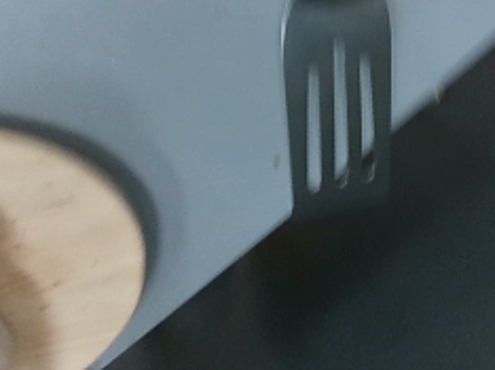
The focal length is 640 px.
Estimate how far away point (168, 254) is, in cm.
25.5
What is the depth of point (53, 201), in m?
0.21
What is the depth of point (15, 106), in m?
0.22
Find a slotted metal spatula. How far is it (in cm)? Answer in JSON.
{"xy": [337, 30], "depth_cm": 23.7}
